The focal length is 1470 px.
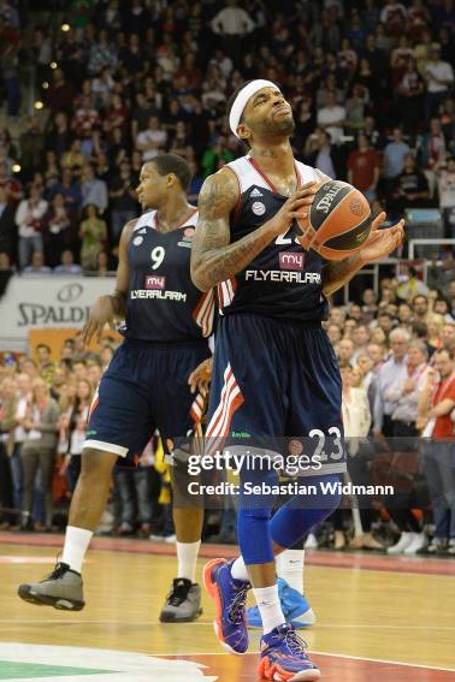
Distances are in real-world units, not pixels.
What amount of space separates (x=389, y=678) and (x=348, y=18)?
1992cm

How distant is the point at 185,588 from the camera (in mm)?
7828

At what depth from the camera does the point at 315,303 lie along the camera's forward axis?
631cm

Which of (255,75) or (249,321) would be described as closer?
(249,321)

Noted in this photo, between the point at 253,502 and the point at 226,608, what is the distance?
28.5 inches

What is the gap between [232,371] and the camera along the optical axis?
6.13 metres

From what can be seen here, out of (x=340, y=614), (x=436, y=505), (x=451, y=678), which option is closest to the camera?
(x=451, y=678)

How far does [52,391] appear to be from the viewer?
682 inches

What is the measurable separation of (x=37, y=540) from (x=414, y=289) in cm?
549

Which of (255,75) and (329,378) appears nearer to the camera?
(329,378)

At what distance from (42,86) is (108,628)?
2024 cm

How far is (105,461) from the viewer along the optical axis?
7763 mm

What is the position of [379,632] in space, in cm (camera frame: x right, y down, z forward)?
(76, 145, 730)

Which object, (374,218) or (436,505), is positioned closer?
(374,218)

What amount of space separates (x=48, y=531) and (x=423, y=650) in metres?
10.9

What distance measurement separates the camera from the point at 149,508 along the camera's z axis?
15.8 meters

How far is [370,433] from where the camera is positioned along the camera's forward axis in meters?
14.1

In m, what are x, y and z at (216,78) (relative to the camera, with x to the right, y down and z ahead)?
(-0.19, -4.32, 24.21)

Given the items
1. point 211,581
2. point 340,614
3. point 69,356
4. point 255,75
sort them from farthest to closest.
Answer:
point 255,75, point 69,356, point 340,614, point 211,581

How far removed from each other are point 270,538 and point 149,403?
84.2 inches

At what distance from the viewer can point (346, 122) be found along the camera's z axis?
884 inches

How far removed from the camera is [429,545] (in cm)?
1367

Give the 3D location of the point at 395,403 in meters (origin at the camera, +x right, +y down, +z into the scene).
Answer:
(1.61, 0.60, 14.13)
